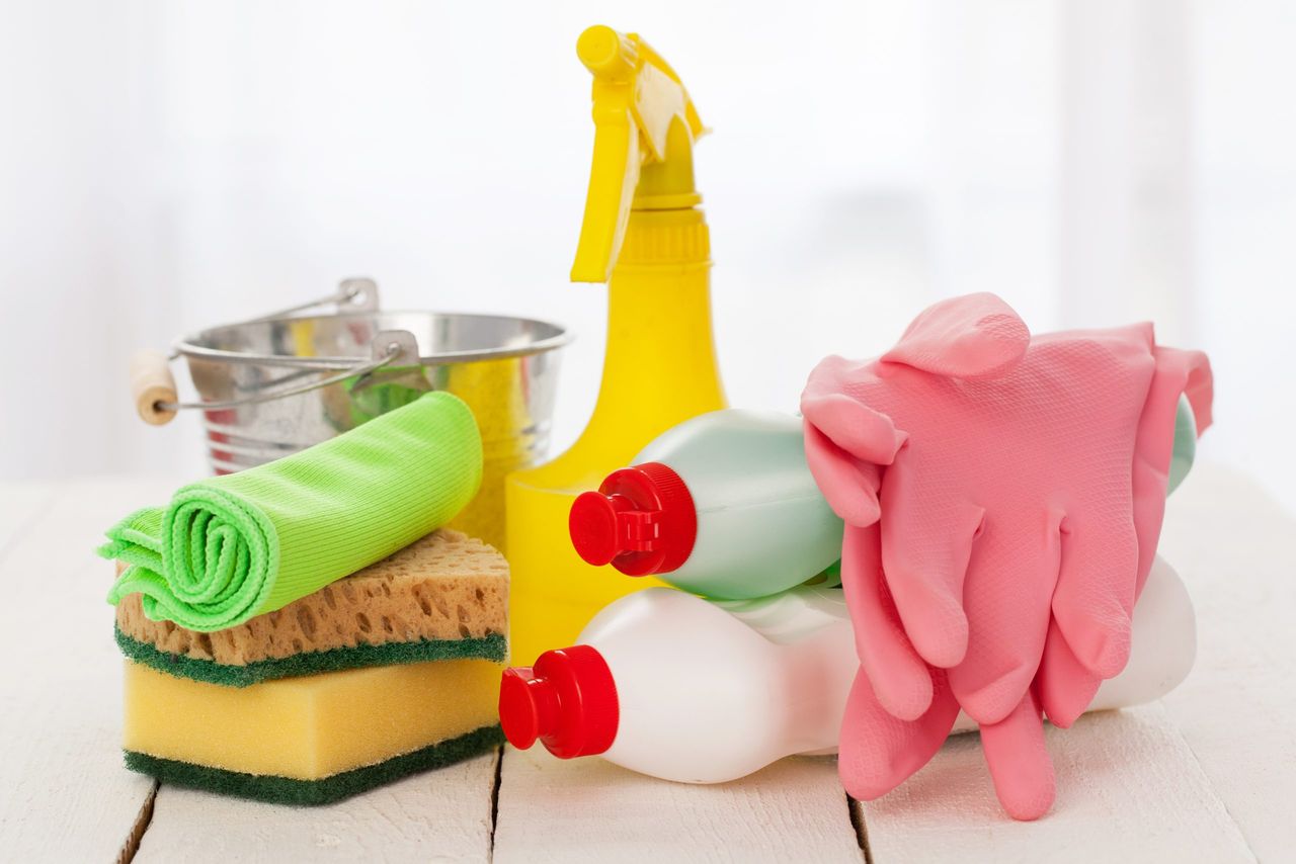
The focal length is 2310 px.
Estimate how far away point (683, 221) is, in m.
0.95
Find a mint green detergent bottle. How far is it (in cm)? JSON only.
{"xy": [734, 507], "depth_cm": 82.6}
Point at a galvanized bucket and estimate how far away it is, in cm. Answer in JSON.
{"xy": [371, 379], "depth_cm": 99.5}
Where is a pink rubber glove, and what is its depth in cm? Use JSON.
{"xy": [991, 527], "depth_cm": 82.9}
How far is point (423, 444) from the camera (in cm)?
91.8
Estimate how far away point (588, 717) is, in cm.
82.0
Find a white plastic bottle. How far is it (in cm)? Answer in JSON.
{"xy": [754, 678], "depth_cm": 82.1}
